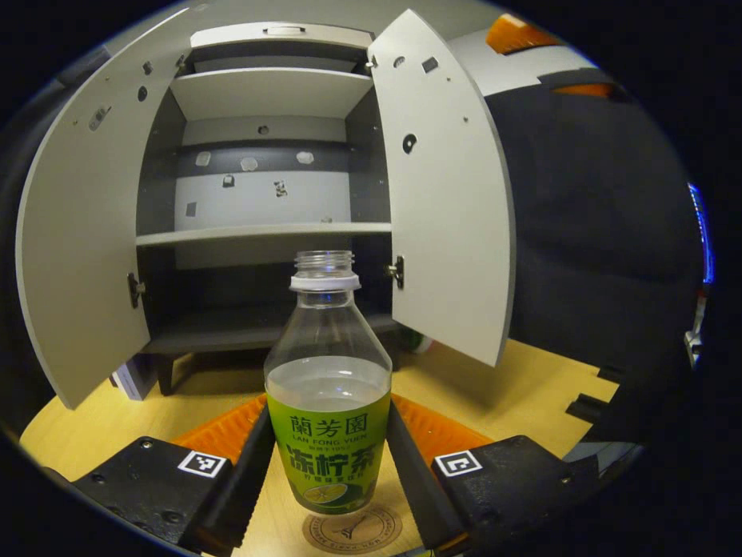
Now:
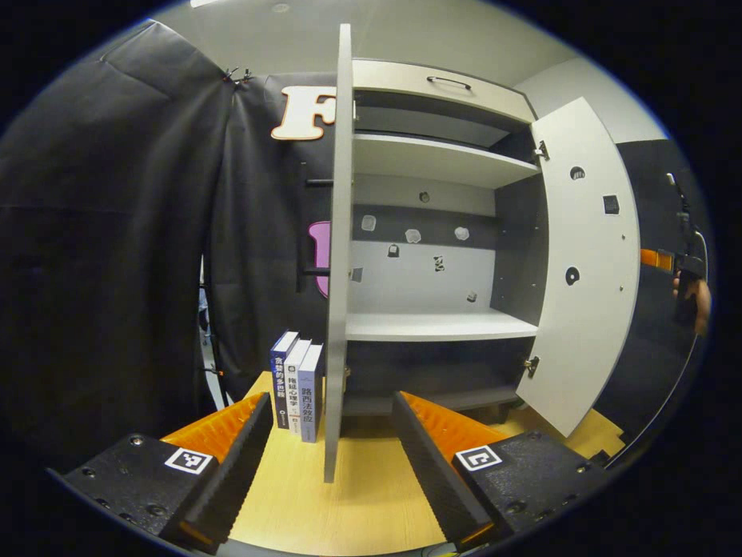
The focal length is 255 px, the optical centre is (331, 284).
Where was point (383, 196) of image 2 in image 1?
[219, 134]
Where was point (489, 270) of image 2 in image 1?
[344, 192]
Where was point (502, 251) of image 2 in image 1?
[356, 172]
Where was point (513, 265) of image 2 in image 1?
[363, 176]
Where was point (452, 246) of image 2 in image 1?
[295, 170]
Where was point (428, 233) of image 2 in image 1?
[267, 161]
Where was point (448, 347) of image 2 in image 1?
hidden
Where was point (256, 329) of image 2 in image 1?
hidden
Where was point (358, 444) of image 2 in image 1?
[196, 396]
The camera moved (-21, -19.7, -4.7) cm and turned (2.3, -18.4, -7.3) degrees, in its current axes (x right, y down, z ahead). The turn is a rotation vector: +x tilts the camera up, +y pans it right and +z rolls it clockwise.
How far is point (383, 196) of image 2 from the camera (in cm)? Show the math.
In image 1: (219, 134)
Lens distortion: too large to triangulate
Depth: about 68.9 cm
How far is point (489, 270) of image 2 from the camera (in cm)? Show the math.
In image 1: (344, 192)
Lens distortion: too large to triangulate
Depth: about 69.5 cm
